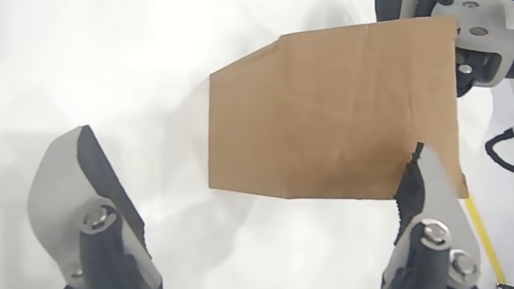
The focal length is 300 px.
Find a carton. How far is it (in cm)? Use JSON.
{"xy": [336, 115], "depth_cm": 12.6}
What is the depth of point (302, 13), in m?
0.27
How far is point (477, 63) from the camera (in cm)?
19.1
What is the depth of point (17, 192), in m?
0.14
